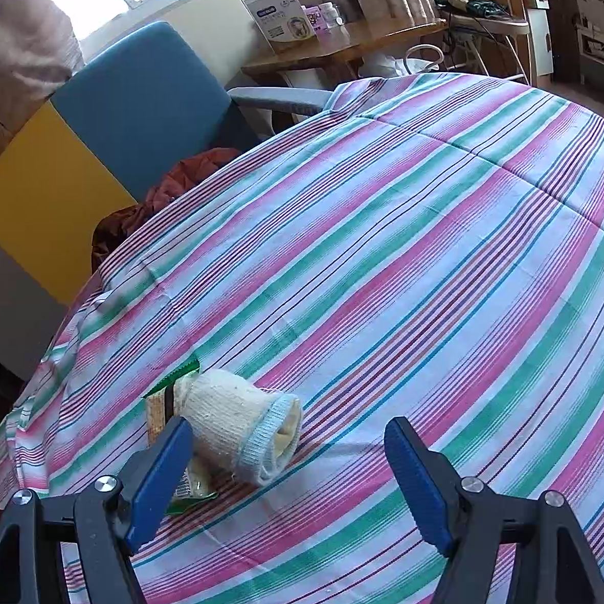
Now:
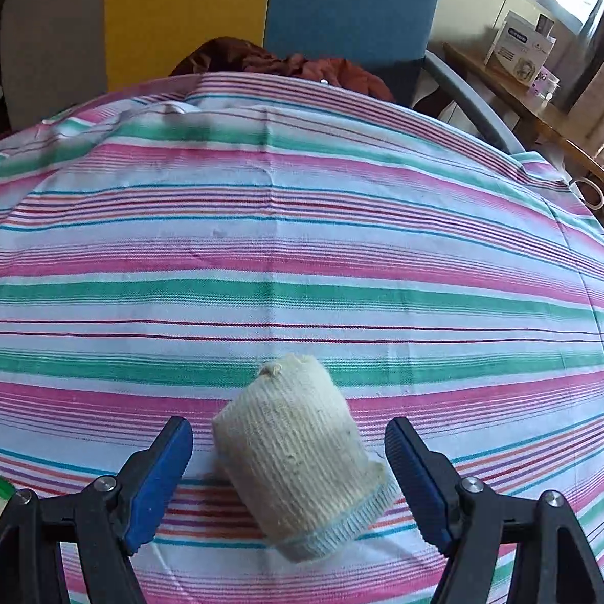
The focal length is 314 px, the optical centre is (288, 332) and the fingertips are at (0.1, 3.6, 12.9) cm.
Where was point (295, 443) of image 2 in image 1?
[206, 408]
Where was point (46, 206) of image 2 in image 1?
[75, 403]
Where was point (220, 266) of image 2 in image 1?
[168, 364]
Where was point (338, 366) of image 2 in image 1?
[247, 363]
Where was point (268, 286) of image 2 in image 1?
[194, 354]
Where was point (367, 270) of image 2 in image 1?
[239, 299]
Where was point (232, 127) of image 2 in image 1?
[133, 286]
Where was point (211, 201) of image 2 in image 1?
[148, 335]
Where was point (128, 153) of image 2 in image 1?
[95, 344]
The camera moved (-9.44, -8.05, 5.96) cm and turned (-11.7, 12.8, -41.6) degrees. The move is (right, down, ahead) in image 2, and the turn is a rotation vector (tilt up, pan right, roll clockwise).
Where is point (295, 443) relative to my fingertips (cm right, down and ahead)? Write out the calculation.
Same point in image 1: (206, 408)
Lens distortion: small
Corrected for the turn = (206, 408) rotated by (11.7, -12.8, 41.6) degrees = (121, 246)
Shift in y = 246 − 443 = -197 px
Pixels from centre = 246 − 332 = -86 px
Depth = (focal length × move down − pixels from centre × move ahead) / shift = (314 × (-8.05) − (-86) × 5.96) / (-197) = (-2527.7 − (-512.56)) / (-197) = -2015.14 / (-197) = 10.2 cm
Right of the camera ≈ 0.2 cm
Down from the camera ≈ 3.8 cm
Offset = (right, down, depth) − fingertips = (0.2, 3.8, 10.2) − (0.1, 3.6, 12.9) = (0.1, 0.2, -2.7) cm
Between the fingers? maybe
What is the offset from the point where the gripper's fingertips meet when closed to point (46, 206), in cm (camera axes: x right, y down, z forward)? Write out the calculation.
Same point in image 1: (75, 403)
Lens distortion: significant, but it mostly cancels in the depth
Corrected for the turn = (75, 403) rotated by (11.7, -12.8, 41.6) degrees = (-18, 125)
Shift in y = 125 − 206 = -81 px
Pixels from centre = 125 − 332 = -207 px
Depth = (focal length × move down − pixels from centre × move ahead) / shift = (314 × (-8.05) − (-207) × 5.96) / (-81) = (-2527.7 − (-1233.72)) / (-81) = -1293.98 / (-81) = 16.0 cm
Right of the camera ≈ -17.2 cm
Down from the camera ≈ -9.0 cm
Offset = (right, down, depth) − fingertips = (-17.2, -9.0, 16.0) − (0.1, 3.6, 12.9) = (-17.3, -12.6, 3.1) cm
Between the fingers? no
